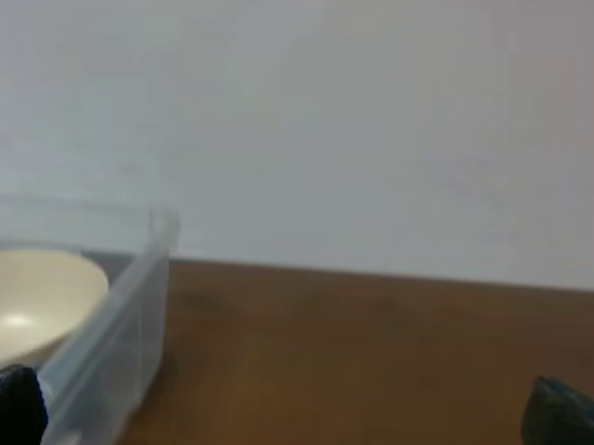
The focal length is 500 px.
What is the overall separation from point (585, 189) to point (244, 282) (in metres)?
0.418

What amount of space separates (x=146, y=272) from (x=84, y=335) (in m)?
0.084

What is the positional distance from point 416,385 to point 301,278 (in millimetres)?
220

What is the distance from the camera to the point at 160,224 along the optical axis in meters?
0.417

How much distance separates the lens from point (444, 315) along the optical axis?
1.832 ft

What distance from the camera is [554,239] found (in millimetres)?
626

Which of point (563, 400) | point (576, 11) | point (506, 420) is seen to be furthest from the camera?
point (576, 11)

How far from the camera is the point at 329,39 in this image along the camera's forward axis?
0.562m

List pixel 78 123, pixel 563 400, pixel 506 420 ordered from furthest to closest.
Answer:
pixel 78 123
pixel 506 420
pixel 563 400

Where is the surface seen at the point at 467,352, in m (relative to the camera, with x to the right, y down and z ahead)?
(0.165, 0.126, 0.492)

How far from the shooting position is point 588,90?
56.8 cm

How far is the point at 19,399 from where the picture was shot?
0.086 meters

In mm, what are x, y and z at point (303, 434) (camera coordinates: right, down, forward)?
(4, 159, 373)

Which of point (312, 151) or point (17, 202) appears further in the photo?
point (312, 151)

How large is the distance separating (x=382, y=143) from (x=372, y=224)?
0.101 m

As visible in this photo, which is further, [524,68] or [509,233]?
[509,233]

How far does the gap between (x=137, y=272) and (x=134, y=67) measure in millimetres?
356

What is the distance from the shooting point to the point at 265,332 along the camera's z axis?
0.501 m

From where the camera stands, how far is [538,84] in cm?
56.8

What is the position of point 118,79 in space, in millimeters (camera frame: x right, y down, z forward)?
(-212, -169, 588)

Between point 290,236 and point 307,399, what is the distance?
0.266 m

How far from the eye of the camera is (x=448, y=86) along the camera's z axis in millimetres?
573

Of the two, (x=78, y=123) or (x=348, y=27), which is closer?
(x=348, y=27)
